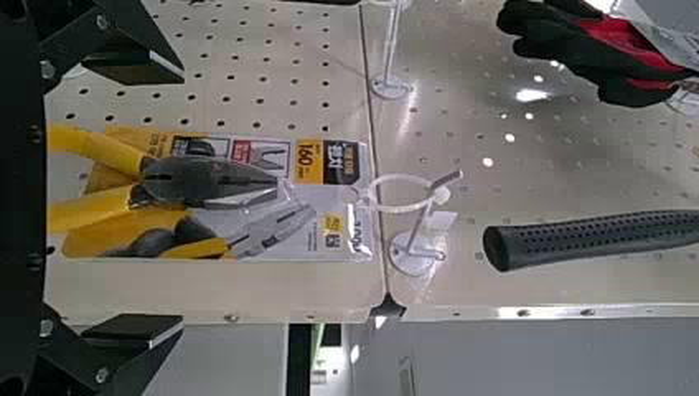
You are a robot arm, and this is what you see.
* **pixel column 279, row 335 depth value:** 9.3 inches
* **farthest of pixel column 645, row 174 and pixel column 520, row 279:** Pixel column 645, row 174
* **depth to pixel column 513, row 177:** 11.8 inches
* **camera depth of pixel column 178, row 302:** 8.5 inches
